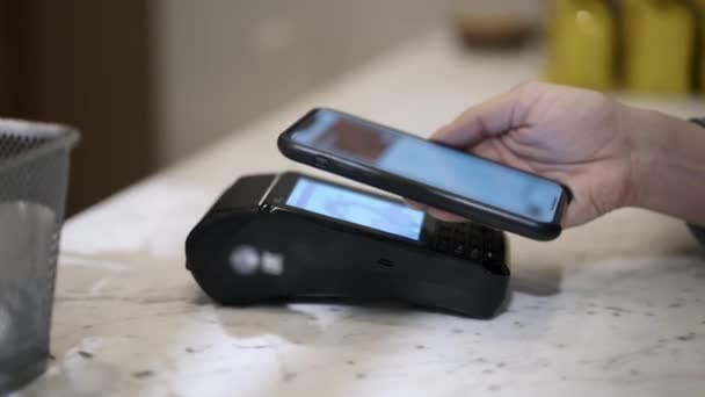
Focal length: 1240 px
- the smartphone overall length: 14.4 cm.
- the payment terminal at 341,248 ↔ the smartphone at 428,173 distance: 6.0 cm.
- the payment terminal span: 15.9 cm.
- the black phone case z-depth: 60.3 cm.
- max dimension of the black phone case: 14.3 cm.
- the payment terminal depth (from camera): 61.1 cm.
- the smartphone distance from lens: 62.8 cm.
